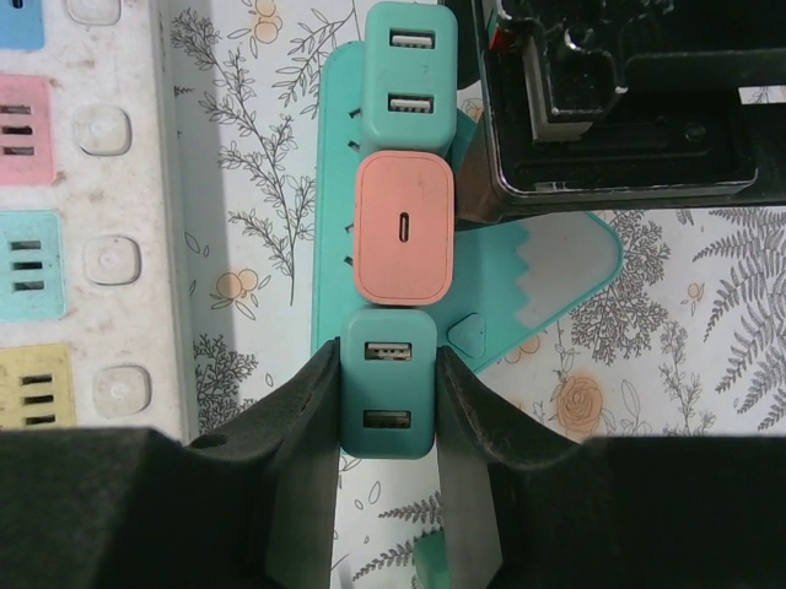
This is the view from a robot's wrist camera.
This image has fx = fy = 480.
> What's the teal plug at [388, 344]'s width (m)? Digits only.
0.021
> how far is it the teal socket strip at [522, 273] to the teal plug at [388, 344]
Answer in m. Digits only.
0.071
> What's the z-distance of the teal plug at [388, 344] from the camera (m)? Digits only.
0.128
